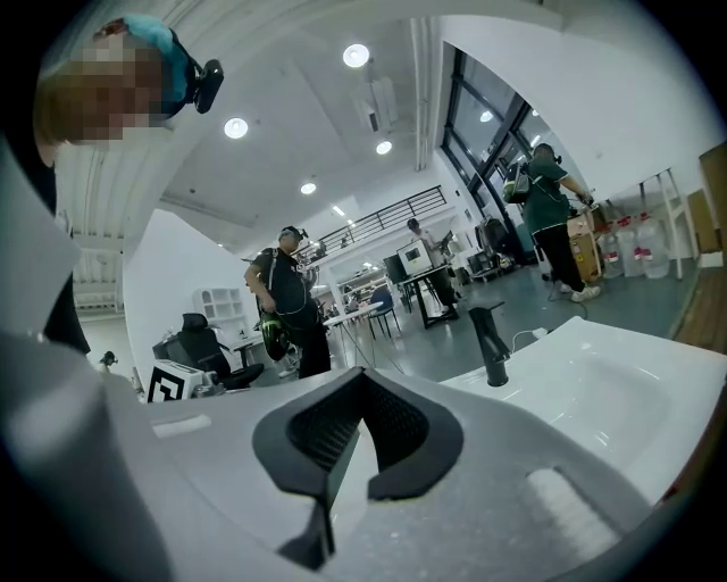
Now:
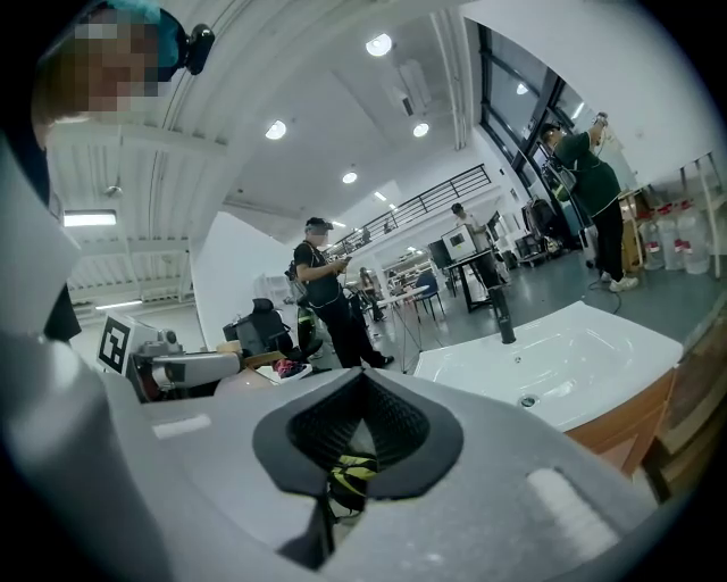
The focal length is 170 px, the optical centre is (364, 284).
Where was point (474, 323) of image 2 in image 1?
[431, 340]
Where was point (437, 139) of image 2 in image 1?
[399, 159]
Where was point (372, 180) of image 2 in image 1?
[331, 193]
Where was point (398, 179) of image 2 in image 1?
[357, 194]
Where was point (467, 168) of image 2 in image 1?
[424, 189]
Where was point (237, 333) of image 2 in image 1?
[169, 353]
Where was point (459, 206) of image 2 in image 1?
[415, 221]
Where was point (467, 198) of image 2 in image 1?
[423, 217]
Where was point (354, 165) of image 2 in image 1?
[315, 176]
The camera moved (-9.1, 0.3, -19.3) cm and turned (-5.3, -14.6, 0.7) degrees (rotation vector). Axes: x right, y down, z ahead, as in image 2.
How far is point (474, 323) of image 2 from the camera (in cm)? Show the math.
Same point in image 1: (431, 340)
Lens distortion: too large to triangulate
Estimated depth ≈ 177.9 cm
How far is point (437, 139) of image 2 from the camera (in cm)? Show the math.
Same point in image 1: (399, 159)
Lens distortion: too large to triangulate
Estimated depth ≈ 464.5 cm
